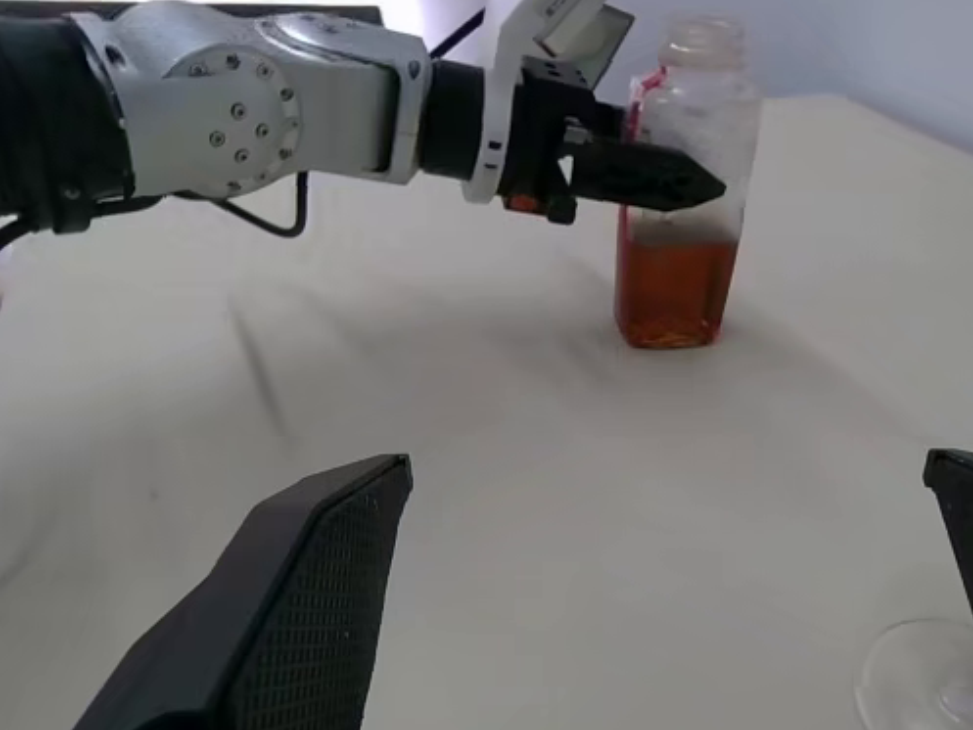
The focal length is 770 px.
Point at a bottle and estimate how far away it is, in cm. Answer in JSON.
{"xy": [695, 106], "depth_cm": 32.4}
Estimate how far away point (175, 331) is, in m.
0.389
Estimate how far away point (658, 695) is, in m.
0.235
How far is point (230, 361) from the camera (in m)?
0.370
